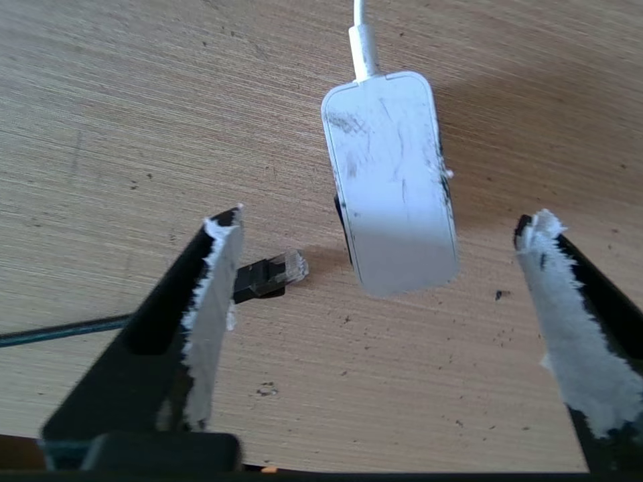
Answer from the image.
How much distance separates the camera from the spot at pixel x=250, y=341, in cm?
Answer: Roughly 21.5 centimetres.
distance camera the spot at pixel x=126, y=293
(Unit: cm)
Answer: The depth is 21.0 centimetres.
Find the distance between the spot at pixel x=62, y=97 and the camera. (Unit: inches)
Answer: Depth: 6.9 inches.
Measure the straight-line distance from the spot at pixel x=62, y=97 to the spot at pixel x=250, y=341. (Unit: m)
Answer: It's about 0.131 metres.
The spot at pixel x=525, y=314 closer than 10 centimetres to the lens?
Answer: no
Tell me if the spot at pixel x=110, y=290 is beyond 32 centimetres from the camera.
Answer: no
